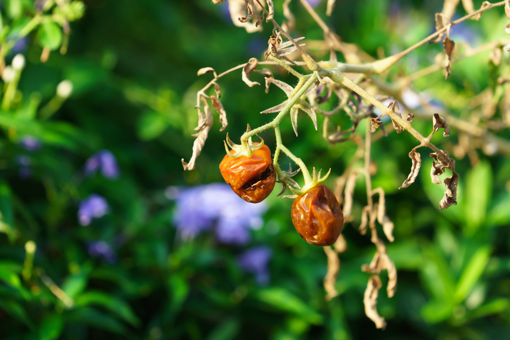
| object width the wrinkled brown tomato at (318,216) | 2.0cm |
| object length the tomato calyx at (309,185) | 2.1cm |
| the curled dried leaf at (200,135) width (real) | 0.6cm |
